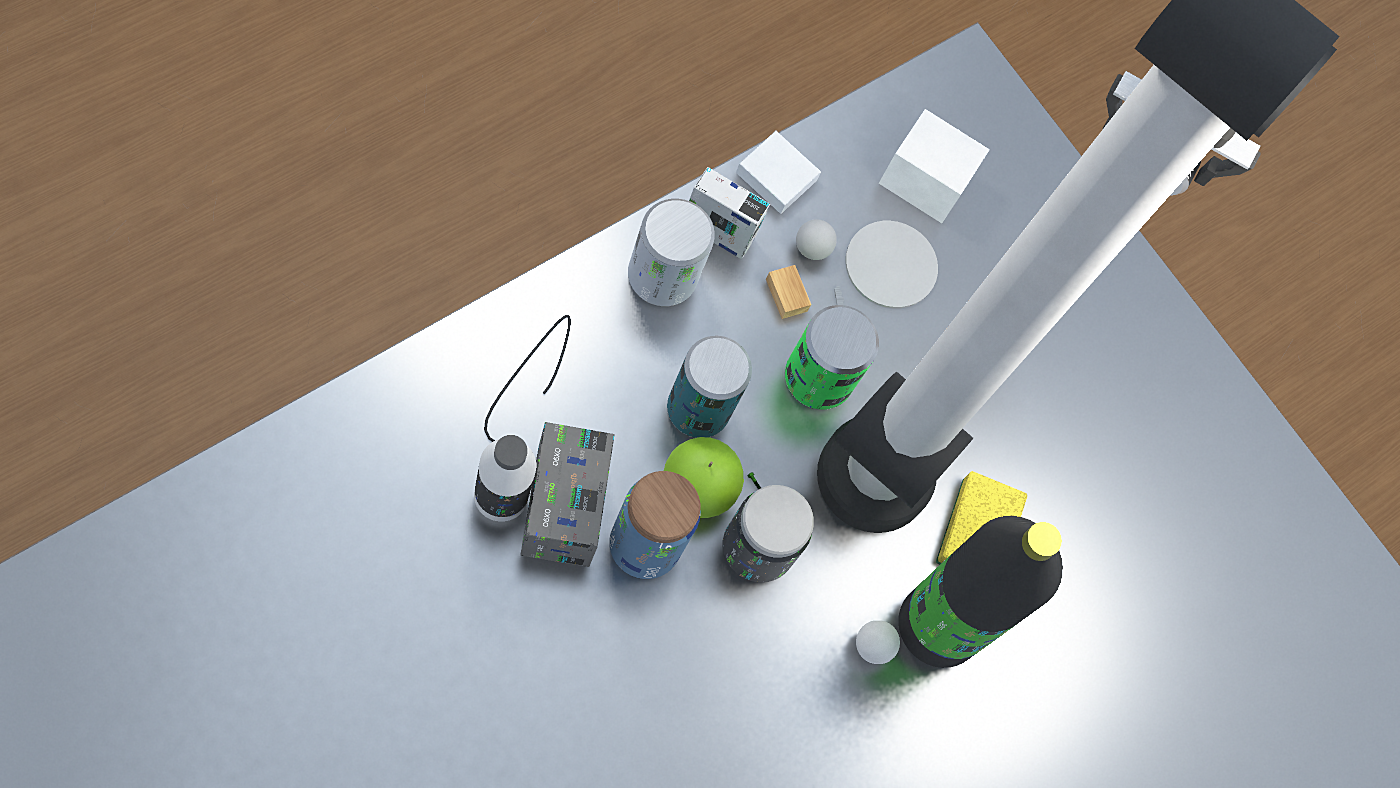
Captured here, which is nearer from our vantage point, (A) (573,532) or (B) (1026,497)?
(A) (573,532)

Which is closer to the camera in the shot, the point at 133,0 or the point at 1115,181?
the point at 1115,181

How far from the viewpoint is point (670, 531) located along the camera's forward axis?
1.717 m

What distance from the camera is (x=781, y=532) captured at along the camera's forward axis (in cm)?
177.3

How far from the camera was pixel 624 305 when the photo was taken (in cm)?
193.8

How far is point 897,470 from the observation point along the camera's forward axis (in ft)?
5.801

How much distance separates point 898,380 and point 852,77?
4.152 ft

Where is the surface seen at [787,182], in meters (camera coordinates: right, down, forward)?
(0.093, -0.225, 1.994)

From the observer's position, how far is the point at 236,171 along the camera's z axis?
272.5cm

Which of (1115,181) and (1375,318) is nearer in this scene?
(1115,181)

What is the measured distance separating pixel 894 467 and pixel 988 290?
278mm

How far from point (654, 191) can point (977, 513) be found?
1085mm

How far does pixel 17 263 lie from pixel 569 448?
1.194 metres

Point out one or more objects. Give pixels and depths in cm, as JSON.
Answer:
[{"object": "ball", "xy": [877, 642], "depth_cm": 181.3}, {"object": "jar", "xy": [655, 524], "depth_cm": 171.7}]

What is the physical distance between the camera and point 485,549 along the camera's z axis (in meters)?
1.824

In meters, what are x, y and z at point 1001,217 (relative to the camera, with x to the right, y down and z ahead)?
(0.330, -0.193, 2.049)

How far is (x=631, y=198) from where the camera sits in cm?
281.5

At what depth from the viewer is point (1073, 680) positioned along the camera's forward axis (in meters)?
1.876
